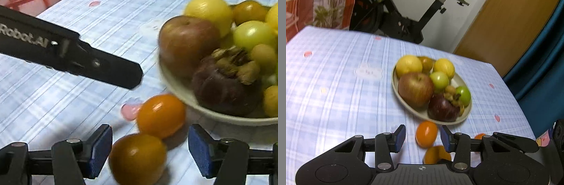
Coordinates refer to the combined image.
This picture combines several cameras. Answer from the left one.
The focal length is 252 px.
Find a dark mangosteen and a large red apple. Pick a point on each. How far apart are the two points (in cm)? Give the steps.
Dark mangosteen: at (225, 86), depth ≈ 17.6 cm
Large red apple: at (186, 46), depth ≈ 21.8 cm
Difference across the image ≈ 3.9 cm
Depth difference = 21.8 - 17.6 = 4.2 cm
Distance = √(difference across the image² + depth difference²) = √(3.9² + 4.2²) = 5.7 cm
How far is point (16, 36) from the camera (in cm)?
9.7
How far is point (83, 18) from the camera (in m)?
0.436
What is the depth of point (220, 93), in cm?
17.7
